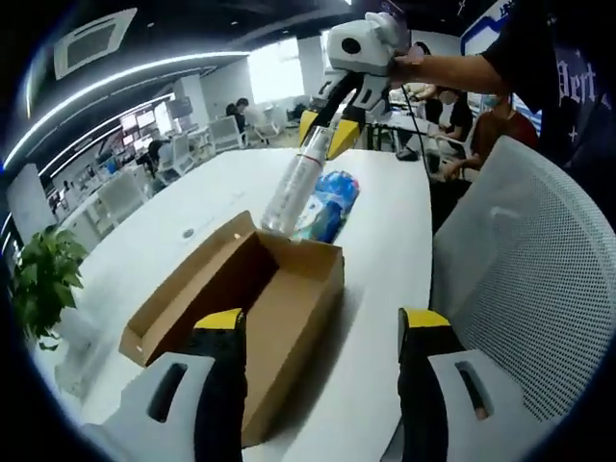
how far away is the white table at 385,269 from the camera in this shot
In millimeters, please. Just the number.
347
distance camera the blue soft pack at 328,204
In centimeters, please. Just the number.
42.4
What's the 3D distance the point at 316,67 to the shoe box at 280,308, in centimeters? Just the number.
548.4
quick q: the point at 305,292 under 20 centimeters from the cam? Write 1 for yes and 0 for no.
0
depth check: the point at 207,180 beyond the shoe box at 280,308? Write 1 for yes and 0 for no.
1
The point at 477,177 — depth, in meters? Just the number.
0.282
